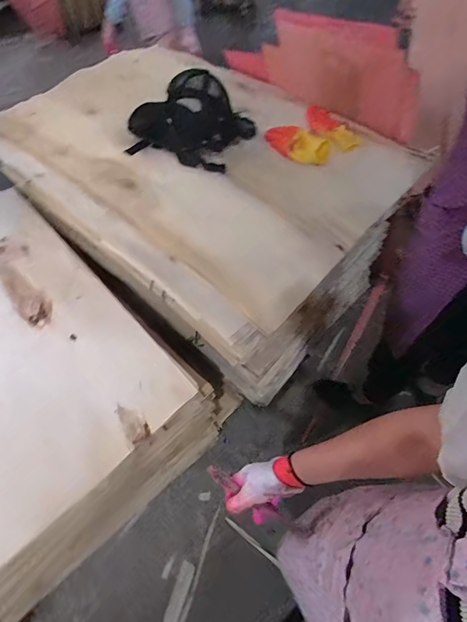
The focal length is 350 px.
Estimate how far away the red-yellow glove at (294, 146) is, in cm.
105.1
